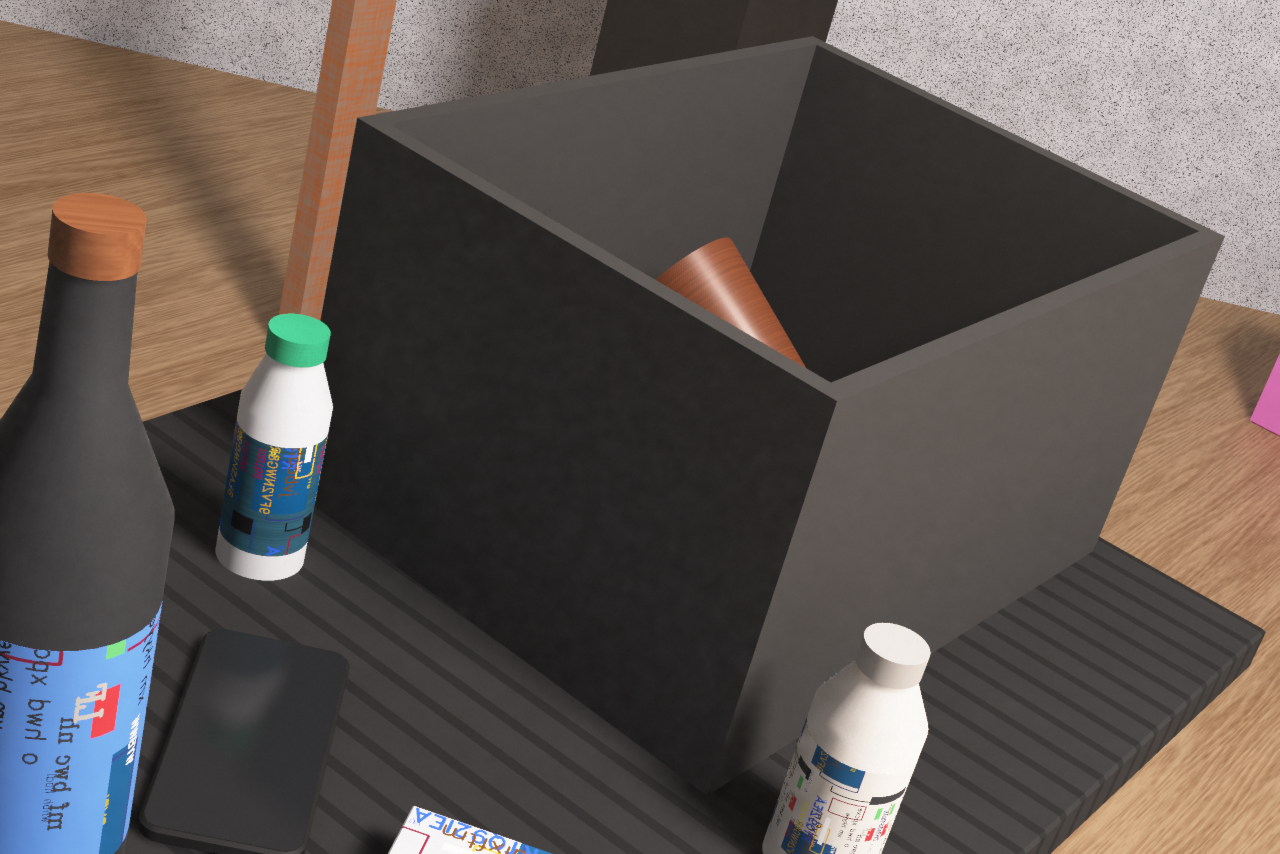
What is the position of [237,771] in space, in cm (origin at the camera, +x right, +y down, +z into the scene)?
(-17.6, 15.1, 87.8)

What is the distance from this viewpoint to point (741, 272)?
1.176 meters

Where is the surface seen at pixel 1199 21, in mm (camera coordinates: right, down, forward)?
(975, -706, 3494)

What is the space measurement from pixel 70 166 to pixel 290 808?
2.403 m

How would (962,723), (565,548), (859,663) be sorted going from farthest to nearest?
(962,723) > (565,548) > (859,663)

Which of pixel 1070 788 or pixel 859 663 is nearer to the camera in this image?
pixel 859 663

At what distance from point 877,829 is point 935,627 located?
0.703 feet

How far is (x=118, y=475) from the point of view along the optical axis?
685 mm

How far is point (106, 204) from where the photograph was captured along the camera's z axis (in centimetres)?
66.2

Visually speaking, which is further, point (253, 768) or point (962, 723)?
point (962, 723)

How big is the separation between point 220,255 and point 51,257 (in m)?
2.343

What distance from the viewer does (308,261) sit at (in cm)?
266.4

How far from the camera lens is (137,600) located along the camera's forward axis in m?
0.707

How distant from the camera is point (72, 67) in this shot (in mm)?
3416

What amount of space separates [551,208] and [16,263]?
1841mm

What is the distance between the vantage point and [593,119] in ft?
3.692

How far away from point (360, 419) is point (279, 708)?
0.599ft

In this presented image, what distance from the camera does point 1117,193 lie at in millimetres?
1168

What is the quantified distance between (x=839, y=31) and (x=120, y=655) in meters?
2.951

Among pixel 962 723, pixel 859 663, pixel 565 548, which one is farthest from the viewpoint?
pixel 962 723

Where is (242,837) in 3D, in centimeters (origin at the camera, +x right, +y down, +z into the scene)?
(-16.7, 17.3, 84.3)

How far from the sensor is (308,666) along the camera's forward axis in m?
0.953

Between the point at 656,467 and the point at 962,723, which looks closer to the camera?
the point at 656,467
